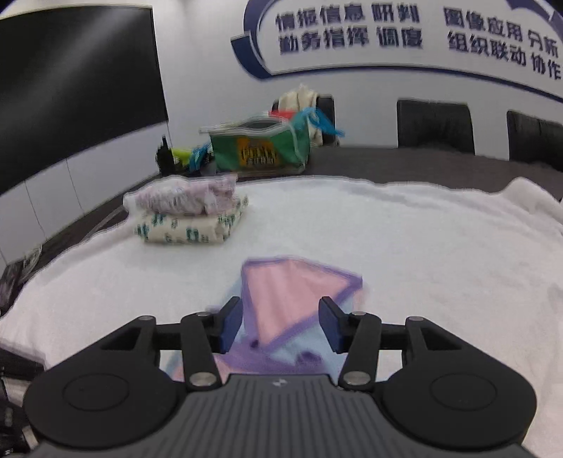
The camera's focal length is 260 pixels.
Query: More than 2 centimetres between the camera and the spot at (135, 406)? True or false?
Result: true
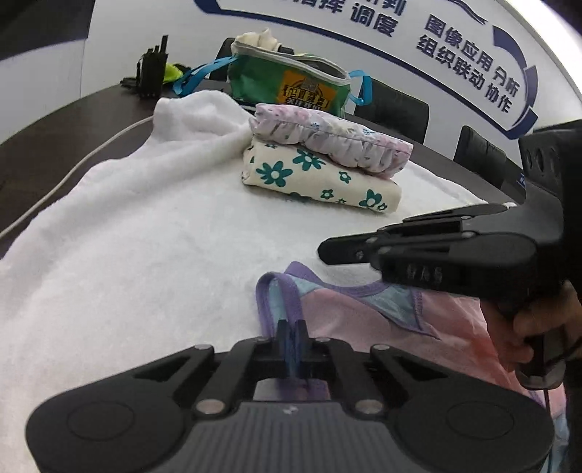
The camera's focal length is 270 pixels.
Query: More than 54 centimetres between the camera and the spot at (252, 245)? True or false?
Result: false
